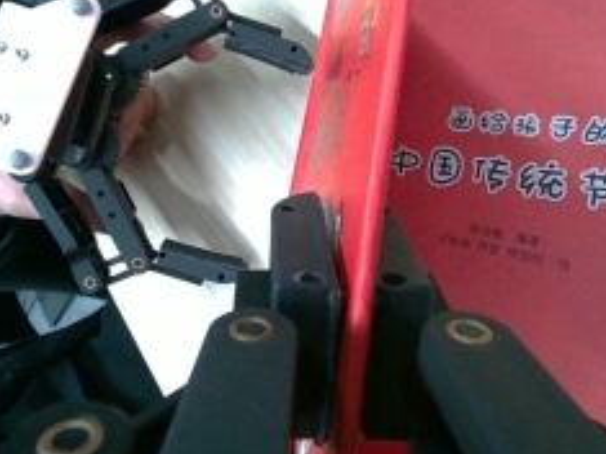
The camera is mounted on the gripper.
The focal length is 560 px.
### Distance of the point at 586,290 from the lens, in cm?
~18.1 cm

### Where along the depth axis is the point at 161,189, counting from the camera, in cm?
~30.1 cm

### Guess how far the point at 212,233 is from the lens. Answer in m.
~0.276 m

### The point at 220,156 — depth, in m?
~0.278 m

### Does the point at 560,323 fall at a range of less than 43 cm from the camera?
yes

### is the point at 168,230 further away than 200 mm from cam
yes

